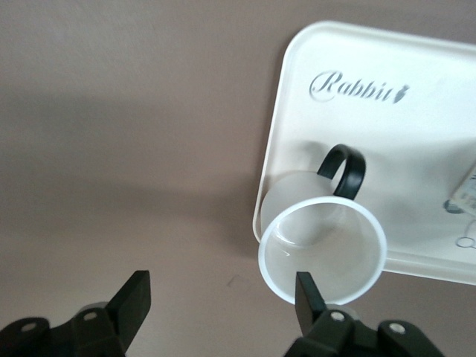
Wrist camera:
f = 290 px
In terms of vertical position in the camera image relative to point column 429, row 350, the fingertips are further up.
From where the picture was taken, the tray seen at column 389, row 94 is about 260 mm away.
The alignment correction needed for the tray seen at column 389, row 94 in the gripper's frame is 145 mm right and 132 mm up.
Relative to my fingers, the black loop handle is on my right.
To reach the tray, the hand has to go right.
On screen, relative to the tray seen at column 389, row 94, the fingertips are lower.
